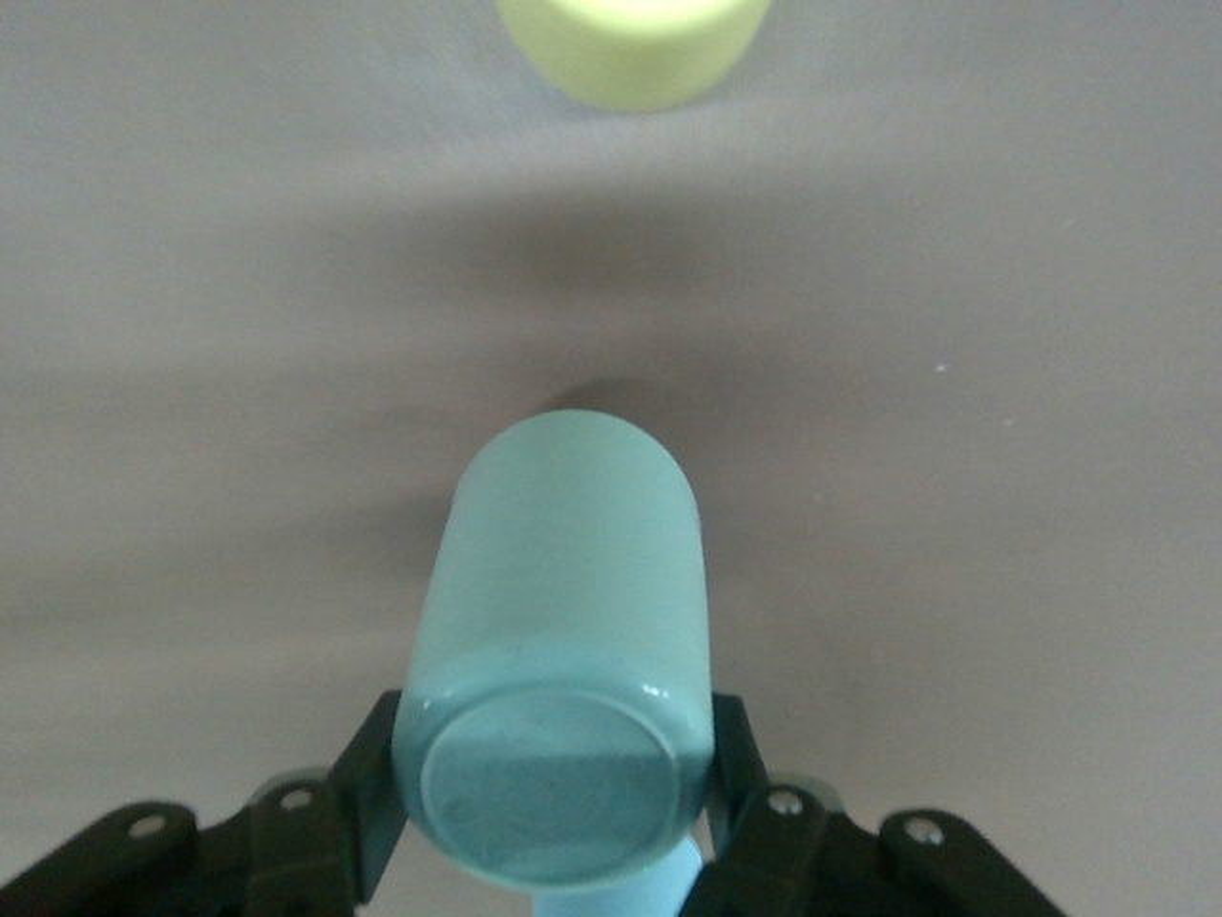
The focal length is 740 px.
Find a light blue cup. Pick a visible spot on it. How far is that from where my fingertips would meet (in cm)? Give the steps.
Where the fingertips would meet: at (567, 730), depth ~ 16.4 cm
Light blue cup: at (554, 730), depth ~ 12.2 cm
Ahead = object depth - fingertip depth = 12.2 - 16.4 = -4.2 cm
Right of the fingertips ~ 0.1 cm
Down from the fingertips ~ -1.5 cm
Distance = sqrt(ahead**2 + right**2 + down**2) = sqrt((-4.2)**2 + 0.1**2 + (-1.5)**2) = 4.5 cm
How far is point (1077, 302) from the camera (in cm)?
23.3
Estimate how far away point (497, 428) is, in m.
0.246
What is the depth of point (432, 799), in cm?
12.7
